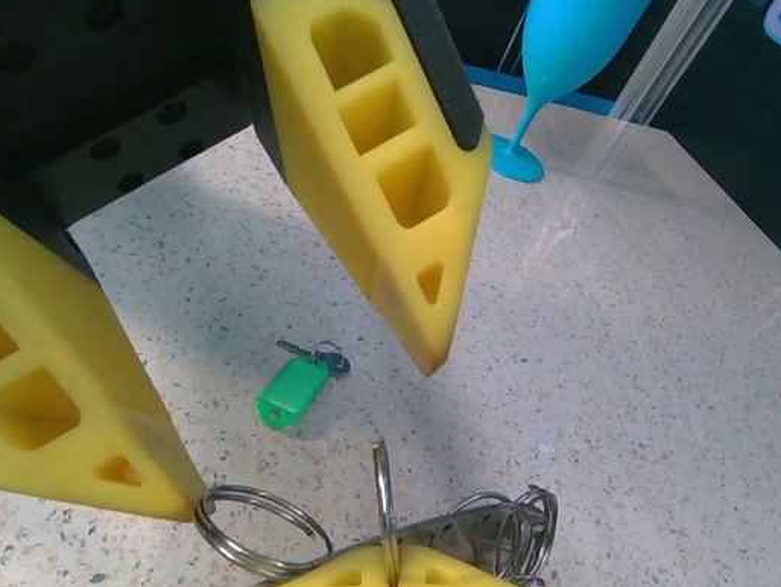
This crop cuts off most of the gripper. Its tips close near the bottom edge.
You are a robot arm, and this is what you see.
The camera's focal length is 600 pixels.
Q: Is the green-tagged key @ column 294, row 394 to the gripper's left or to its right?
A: left
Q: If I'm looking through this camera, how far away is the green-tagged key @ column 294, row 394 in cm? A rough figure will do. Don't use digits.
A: twenty-eight centimetres
